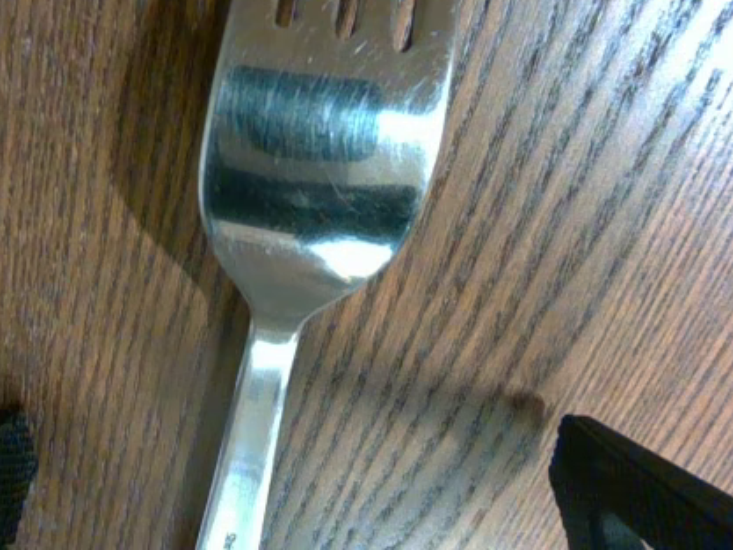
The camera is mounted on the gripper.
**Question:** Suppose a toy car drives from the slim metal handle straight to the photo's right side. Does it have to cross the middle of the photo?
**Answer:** Yes.

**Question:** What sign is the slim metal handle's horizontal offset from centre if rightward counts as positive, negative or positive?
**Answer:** Negative.

